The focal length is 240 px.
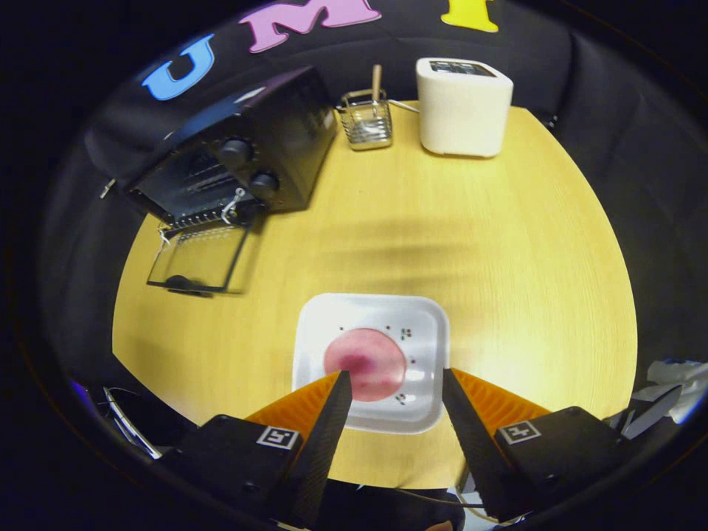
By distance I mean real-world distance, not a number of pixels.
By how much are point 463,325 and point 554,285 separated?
0.381 feet

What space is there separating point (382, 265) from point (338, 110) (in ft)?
0.956

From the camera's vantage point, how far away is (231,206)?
30.4cm

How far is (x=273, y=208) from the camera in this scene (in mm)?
326

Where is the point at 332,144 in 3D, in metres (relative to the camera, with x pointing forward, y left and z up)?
(0.406, 0.050, 0.263)

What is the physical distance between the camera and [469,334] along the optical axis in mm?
208

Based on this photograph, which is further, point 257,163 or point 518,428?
point 257,163

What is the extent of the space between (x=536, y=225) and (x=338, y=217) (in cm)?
25.3

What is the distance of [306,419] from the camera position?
0.088 meters

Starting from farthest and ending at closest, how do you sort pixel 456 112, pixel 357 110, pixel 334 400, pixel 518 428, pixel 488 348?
pixel 357 110 > pixel 456 112 > pixel 488 348 > pixel 334 400 > pixel 518 428

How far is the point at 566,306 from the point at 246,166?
1.305 ft

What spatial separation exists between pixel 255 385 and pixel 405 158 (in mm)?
418

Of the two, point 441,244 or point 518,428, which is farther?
point 441,244

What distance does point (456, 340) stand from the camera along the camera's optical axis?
0.210m

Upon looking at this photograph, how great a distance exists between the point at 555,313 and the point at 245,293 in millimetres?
382

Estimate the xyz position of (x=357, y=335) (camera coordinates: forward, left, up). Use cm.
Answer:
(23.8, -0.2, -8.1)

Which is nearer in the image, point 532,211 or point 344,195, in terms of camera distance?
point 532,211

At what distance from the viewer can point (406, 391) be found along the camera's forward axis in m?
0.203

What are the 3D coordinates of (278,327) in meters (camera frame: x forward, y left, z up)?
(0.276, 0.094, -0.083)

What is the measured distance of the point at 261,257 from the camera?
0.333 metres

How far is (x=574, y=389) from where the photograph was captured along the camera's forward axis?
0.137 metres

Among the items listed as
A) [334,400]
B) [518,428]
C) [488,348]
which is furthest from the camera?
[488,348]

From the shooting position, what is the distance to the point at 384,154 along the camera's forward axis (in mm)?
349
